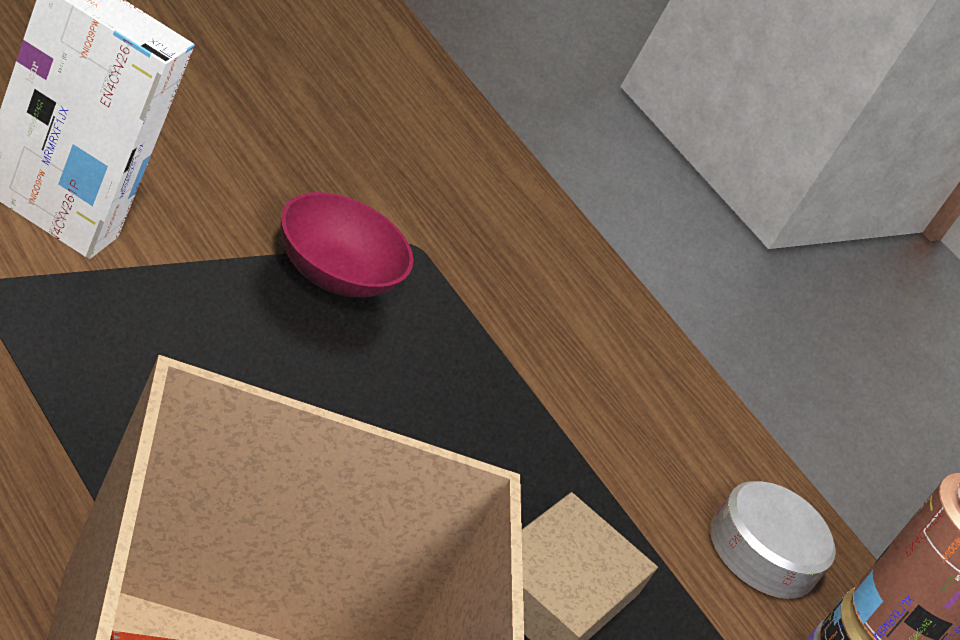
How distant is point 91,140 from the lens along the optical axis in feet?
3.826

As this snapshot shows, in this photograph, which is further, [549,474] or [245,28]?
[245,28]

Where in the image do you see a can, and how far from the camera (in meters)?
(772, 539), 1.242 meters

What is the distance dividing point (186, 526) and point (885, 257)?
265.5 centimetres

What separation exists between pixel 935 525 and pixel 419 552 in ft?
1.090

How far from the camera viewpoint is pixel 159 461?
94.4 centimetres

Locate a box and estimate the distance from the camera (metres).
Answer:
(577, 572), 1.138 metres

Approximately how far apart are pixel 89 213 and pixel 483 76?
2163 millimetres

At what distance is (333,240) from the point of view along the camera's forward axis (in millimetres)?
1336

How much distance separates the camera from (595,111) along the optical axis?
3.391 metres

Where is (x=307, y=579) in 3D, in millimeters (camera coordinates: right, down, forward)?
(-95, 143, 998)

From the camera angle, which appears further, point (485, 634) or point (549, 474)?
point (549, 474)

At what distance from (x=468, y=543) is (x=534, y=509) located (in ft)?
0.776

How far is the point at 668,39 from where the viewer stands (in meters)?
3.401

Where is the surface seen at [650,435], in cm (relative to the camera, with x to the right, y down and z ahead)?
(12.6, 8.5, 133.4)

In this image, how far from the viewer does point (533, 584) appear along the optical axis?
3.650 feet

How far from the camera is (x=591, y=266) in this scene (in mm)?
1474

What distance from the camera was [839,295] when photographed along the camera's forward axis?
3261 millimetres

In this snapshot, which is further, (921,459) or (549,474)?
(921,459)
